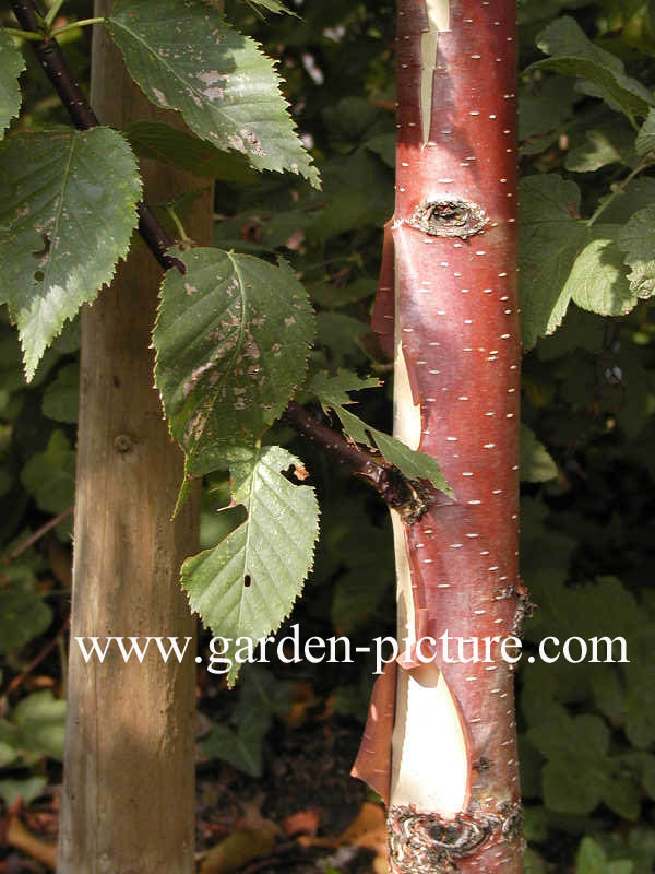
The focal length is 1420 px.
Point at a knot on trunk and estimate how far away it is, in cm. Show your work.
Location: (449, 217)
Edge pixels: (412, 216), (486, 219)
Apparent size = √((486 − 412)² + (219 − 216)²) = 74 px
Actual size ≈ 2.6 cm
Depth = focal length × actual size / apparent size = 1420 × 2.6 / 74 = 49.9 cm
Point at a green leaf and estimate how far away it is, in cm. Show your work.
Location: (257, 551)
Edge pixels: (228, 682), (287, 452)
Apparent size = √((287 − 228)² + (682 − 452)²) = 237 px
Actual size ≈ 8.1 cm
Depth = focal length × actual size / apparent size = 1420 × 8.1 / 237 = 48.5 cm
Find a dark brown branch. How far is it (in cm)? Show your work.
Location: (364, 465)
Edge pixels: (287, 408), (425, 510)
Apparent size = √((425 − 287)² + (510 − 408)²) = 172 px
Actual size ≈ 6.0 cm
Depth = focal length × actual size / apparent size = 1420 × 6.0 / 172 = 49.5 cm
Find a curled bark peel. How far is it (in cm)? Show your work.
Location: (385, 296)
Edge pixels: (384, 352), (388, 222)
Apparent size = √((388 − 384)² + (352 − 222)²) = 130 px
Actual size ≈ 4.8 cm
Depth = focal length × actual size / apparent size = 1420 × 4.8 / 130 = 52.4 cm
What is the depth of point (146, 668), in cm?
56.1
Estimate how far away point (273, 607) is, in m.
0.48
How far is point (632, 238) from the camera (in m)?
0.50
